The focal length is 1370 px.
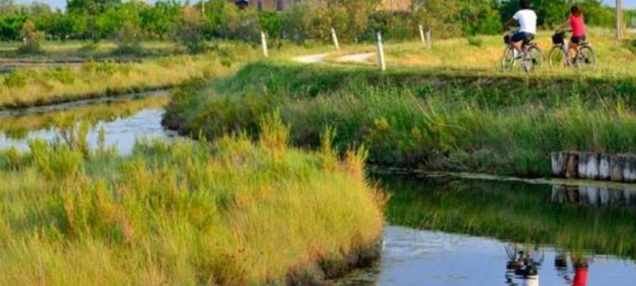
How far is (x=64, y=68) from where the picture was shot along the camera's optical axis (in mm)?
56812

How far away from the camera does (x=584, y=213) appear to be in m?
20.8

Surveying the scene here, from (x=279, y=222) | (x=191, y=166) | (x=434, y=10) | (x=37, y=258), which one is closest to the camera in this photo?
(x=37, y=258)

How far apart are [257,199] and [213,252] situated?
2.67 meters

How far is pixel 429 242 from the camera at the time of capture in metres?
18.2

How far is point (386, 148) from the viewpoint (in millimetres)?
27265

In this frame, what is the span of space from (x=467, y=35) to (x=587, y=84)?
4040 cm

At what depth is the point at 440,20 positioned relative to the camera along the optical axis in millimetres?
67452

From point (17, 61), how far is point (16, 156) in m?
60.1

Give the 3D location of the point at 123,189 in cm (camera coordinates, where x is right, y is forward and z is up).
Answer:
(-221, 1558, -53)

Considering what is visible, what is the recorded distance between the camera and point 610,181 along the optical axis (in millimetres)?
23418

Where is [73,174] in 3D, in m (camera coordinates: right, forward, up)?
(-3.14, 17.60, -0.40)

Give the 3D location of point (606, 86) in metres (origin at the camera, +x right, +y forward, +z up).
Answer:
(5.76, 27.15, 1.13)

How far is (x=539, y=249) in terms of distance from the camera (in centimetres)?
1779

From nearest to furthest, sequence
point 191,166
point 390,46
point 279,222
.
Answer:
point 279,222 → point 191,166 → point 390,46

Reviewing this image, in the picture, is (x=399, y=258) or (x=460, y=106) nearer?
(x=399, y=258)

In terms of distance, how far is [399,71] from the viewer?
105 feet

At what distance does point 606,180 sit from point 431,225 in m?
5.00

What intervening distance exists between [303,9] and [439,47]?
87.2ft

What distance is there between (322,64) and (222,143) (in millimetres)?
15610

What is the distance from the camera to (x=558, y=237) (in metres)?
18.8

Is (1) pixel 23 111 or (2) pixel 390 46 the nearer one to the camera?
(1) pixel 23 111

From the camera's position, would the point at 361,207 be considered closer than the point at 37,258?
No
